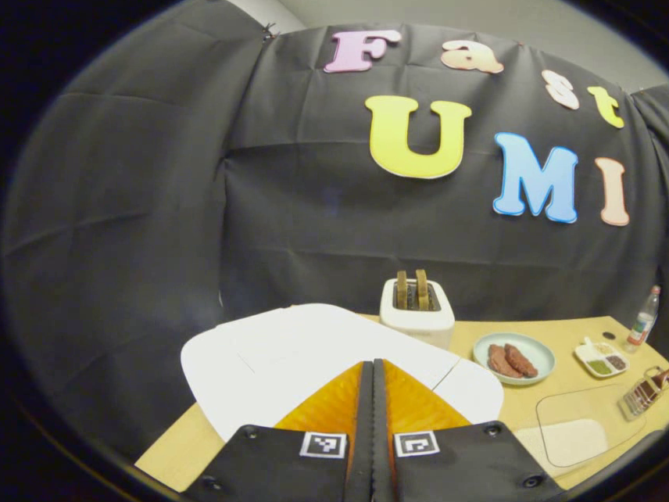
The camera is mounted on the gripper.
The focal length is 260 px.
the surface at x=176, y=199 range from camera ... 0.715 metres
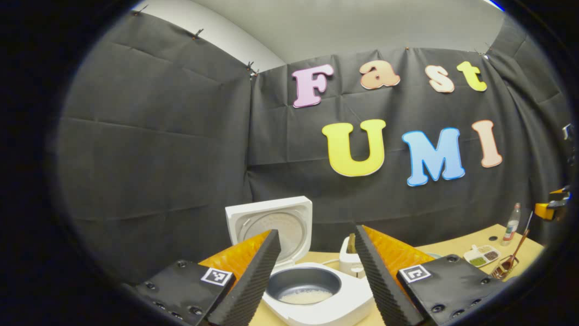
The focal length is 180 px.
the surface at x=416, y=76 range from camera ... 0.724 metres
